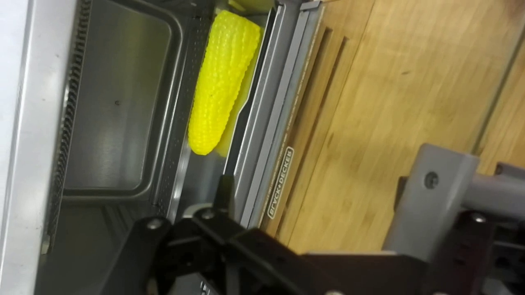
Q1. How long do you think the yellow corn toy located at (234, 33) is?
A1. 15.5 cm

